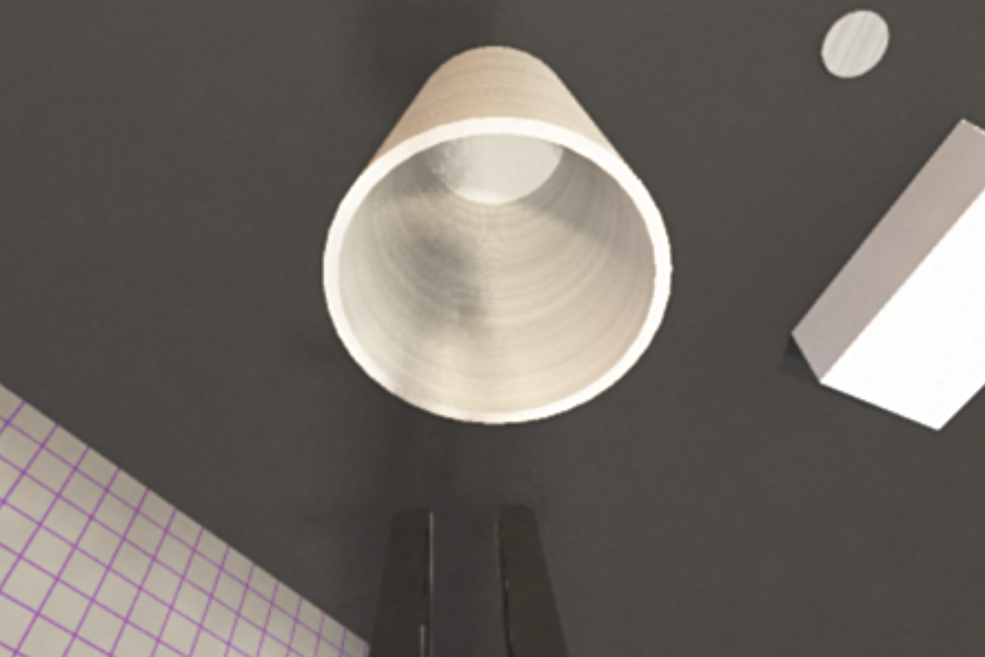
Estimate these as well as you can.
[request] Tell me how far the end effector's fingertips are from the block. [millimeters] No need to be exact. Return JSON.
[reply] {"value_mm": 212}
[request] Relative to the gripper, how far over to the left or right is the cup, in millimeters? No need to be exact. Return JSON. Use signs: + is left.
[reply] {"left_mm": -13}
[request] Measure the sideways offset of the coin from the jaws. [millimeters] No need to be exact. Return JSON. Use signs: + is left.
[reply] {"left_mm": -123}
